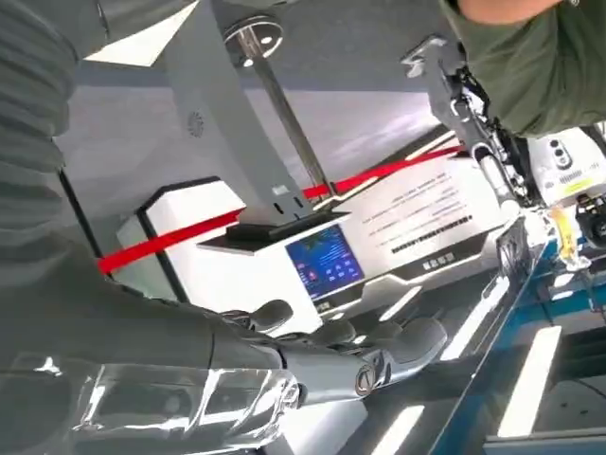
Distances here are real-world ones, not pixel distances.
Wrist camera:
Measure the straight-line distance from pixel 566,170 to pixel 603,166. 0.15 m
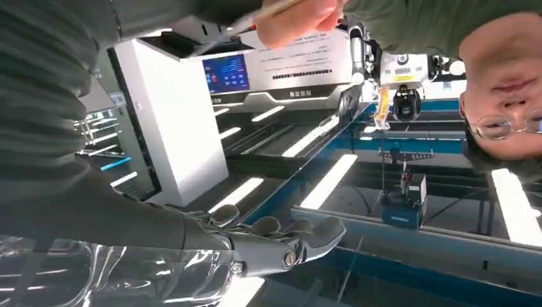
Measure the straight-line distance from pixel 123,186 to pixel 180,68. 1.83 m
